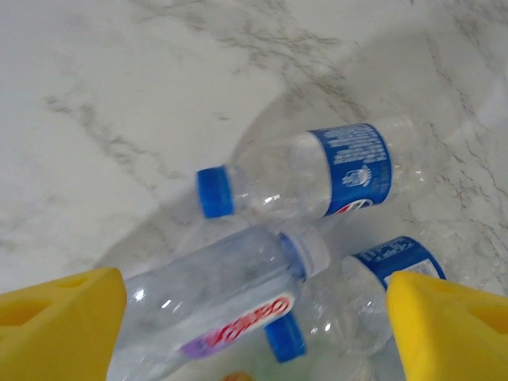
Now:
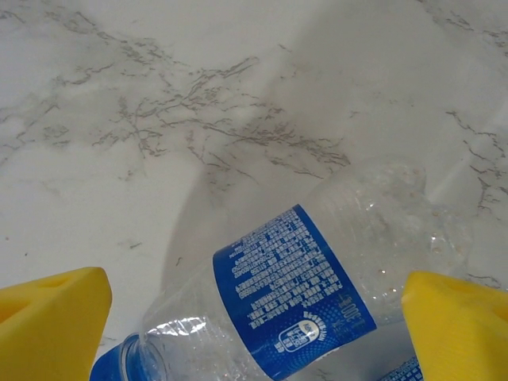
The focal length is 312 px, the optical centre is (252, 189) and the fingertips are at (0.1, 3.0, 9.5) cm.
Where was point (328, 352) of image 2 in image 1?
[361, 199]
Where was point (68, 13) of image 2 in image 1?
out of view
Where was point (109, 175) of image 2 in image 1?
[222, 65]
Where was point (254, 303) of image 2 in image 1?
[338, 151]
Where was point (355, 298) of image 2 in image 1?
[389, 168]
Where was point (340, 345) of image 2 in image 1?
[369, 198]
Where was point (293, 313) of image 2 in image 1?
[357, 163]
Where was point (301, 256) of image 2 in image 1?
[368, 138]
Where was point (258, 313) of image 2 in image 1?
[339, 157]
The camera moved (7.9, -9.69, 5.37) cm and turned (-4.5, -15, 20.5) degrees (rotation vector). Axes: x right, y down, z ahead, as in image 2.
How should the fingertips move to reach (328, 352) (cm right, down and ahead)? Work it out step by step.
In image 1: (361, 199)
Lens distortion: small
Without the rotation = (361, 199) rotated by (4.5, 15, -20.5) degrees = (455, 114)
Parallax in y = 114 - 352 = -238 px
Pixels from centre = 114 - 189 = -75 px
Depth = (focal length * move down - pixels from centre * move ahead) / parallax = (312 * (-9.69) - (-75) * 5.37) / (-238) = (-3023.28 - (-402.75)) / (-238) = -2620.53 / (-238) = 11.0 cm
Right of the camera = (x - centre x) * depth / focal length = (328 - 252) * 11.0 / 312 = 2.7 cm
Down from the camera = (y - centre y) * depth / focal length = (352 - 189) * 11.0 / 312 = 5.7 cm
Offset = (right, down, depth) - fingertips = (2.7, 5.7, 11.0) - (0.1, 3.0, 9.5) = (2.6, 2.7, 1.5) cm
Between the fingers? no
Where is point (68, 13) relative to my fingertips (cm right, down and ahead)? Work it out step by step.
In image 1: out of view, so can't triangulate
Depth: about 17.1 cm
Right of the camera: about -10.3 cm
Down from the camera: about -9.7 cm
Offset = (right, down, depth) - fingertips = (-10.3, -9.7, 17.1) - (0.1, 3.0, 9.5) = (-10.4, -12.7, 7.6) cm
Between the fingers? no
